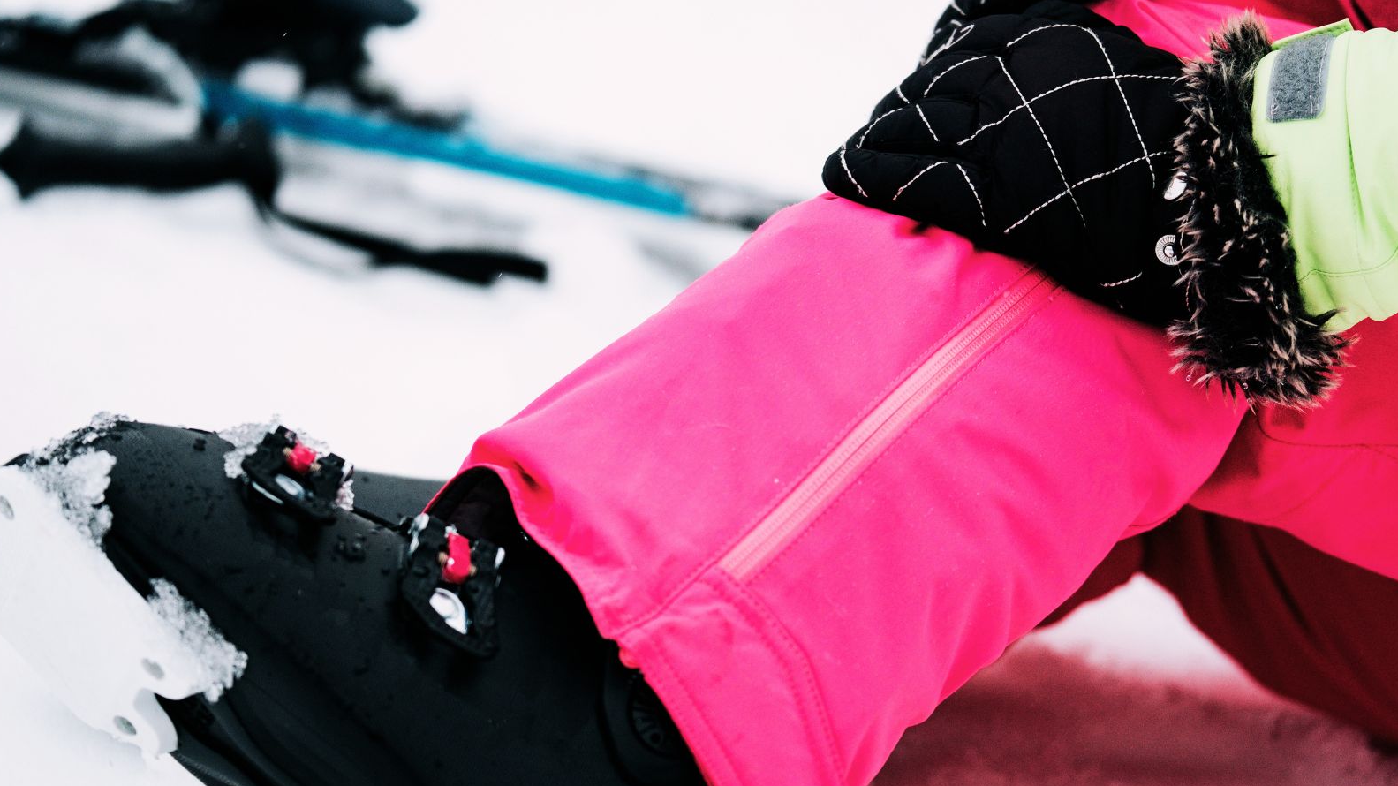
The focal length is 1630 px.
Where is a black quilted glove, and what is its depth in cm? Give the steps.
Location: (1107, 181)
Edges: (919, 69), (1341, 339)
Span in the image = √((1341 − 919)² + (339 − 69)²) = 501 px
Actual span ≈ 20.3 cm
Distance from the camera = focal length × actual span / span in the image = 1630 × 20.3 / 501 = 66.0 cm
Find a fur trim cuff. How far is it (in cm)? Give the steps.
Location: (1241, 242)
Edges: (1214, 35), (1268, 402)
Span in the image = √((1268 − 1214)² + (402 − 35)²) = 371 px
Actual span ≈ 14.6 cm
Distance from the camera = focal length × actual span / span in the image = 1630 × 14.6 / 371 = 64.1 cm
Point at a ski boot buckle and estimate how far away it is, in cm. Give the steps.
Location: (453, 585)
Edges: (424, 514), (483, 658)
Span in the image = √((483 − 424)² + (658 − 514)²) = 156 px
Actual span ≈ 5.9 cm
Distance from the camera = focal length × actual span / span in the image = 1630 × 5.9 / 156 = 61.6 cm
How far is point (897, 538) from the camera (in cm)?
63.1
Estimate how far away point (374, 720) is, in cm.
59.6
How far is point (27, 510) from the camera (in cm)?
59.4
